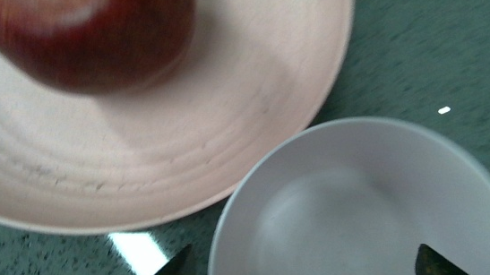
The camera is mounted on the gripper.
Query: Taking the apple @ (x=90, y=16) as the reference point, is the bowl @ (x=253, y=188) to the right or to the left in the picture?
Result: right
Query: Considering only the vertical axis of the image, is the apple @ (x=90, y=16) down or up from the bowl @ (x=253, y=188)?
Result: up
